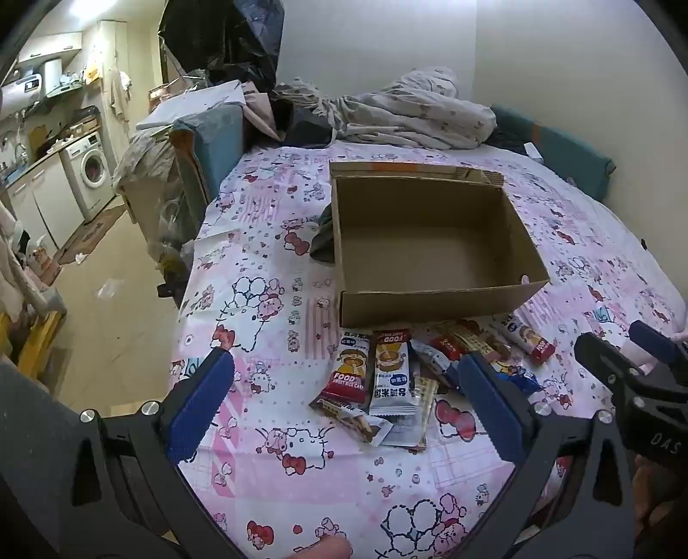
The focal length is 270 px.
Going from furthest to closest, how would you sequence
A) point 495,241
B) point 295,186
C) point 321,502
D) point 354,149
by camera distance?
point 354,149 → point 295,186 → point 495,241 → point 321,502

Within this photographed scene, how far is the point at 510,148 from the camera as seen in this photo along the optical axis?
42.55 inches

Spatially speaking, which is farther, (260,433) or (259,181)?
(259,181)

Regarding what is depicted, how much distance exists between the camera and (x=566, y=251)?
17.79 inches

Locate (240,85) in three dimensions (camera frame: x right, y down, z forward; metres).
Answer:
(-0.422, -0.761, 0.796)

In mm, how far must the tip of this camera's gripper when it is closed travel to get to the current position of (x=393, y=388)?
145

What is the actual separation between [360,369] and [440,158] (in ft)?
2.800

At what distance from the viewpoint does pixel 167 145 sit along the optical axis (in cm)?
59.2

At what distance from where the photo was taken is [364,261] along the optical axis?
0.399 metres

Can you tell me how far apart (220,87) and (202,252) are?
2.592 ft

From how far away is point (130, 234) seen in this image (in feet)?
4.474

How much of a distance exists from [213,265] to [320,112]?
3.387ft

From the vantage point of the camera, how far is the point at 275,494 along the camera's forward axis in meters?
0.177

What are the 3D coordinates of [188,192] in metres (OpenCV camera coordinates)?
(-0.367, -0.195, 0.521)

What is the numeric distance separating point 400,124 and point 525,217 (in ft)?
2.206

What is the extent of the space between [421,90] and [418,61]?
687mm

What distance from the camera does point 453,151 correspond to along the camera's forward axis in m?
0.959

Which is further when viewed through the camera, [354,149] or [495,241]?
[354,149]

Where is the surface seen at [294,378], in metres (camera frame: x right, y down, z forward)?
(-0.058, 0.116, 0.280)

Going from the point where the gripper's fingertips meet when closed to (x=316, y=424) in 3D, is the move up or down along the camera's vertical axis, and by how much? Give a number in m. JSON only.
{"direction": "down", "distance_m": 0.118}

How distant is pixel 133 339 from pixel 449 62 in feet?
7.885

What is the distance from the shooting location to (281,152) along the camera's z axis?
849 millimetres

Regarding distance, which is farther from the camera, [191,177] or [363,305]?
[191,177]

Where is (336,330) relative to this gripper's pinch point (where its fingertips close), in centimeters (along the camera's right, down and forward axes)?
(-1.2, 3.6, 20.5)

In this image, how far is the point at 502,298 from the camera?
301 millimetres

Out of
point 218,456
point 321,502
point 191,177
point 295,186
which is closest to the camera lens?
point 321,502

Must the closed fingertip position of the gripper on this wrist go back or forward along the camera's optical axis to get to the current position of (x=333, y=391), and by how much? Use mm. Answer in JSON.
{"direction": "forward", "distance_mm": 116}
